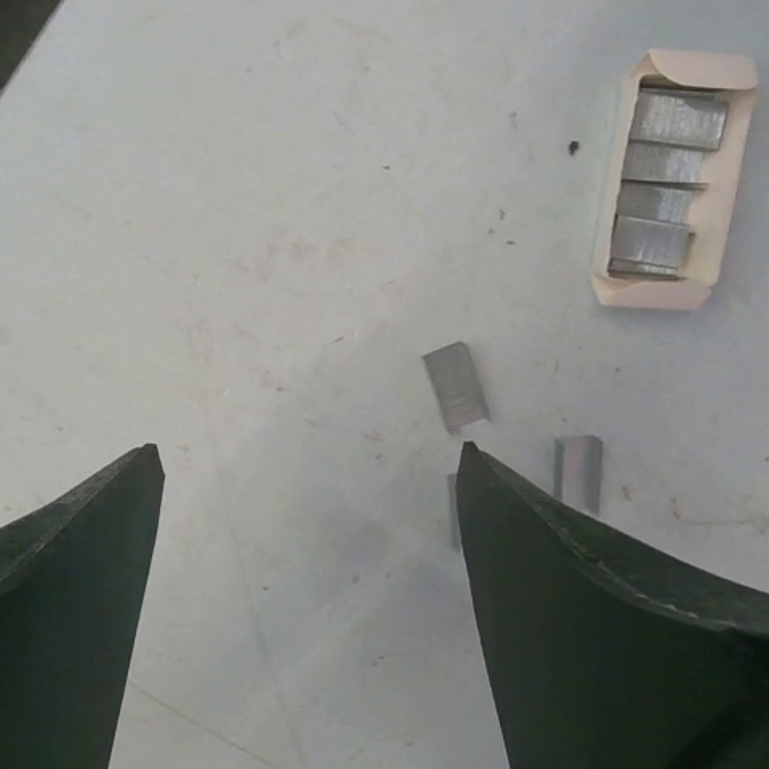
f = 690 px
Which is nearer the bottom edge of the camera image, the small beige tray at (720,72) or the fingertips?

the fingertips

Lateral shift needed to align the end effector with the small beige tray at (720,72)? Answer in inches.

right: 4.2 inches

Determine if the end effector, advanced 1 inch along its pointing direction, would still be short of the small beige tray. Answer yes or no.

yes

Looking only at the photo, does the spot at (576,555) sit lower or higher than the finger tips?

lower

